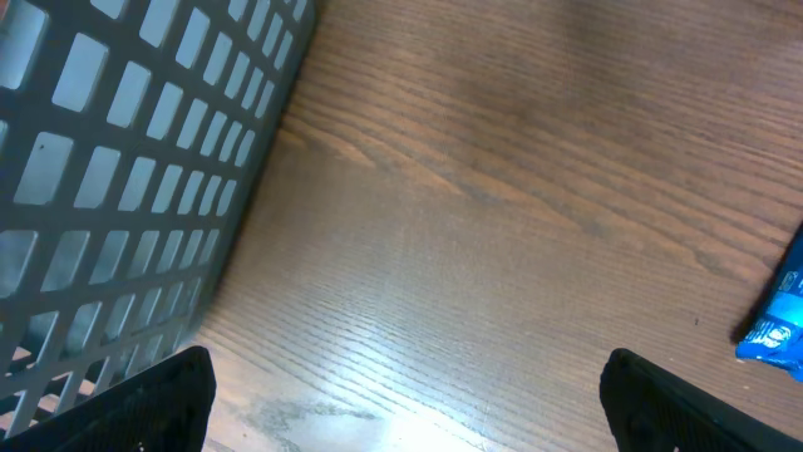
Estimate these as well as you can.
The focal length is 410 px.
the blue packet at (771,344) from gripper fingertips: 299 mm
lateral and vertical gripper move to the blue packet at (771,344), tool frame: 242 mm to the right, 114 mm down
